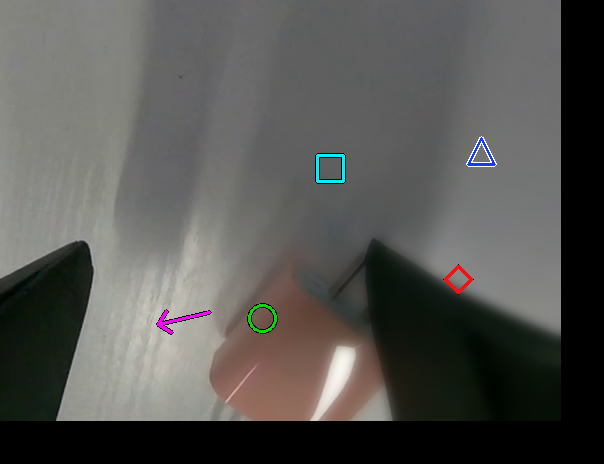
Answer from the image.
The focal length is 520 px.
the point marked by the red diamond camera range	0.166 m
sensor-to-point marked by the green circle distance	0.151 m
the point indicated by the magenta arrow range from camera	0.176 m
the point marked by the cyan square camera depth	0.157 m
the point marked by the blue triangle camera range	0.154 m
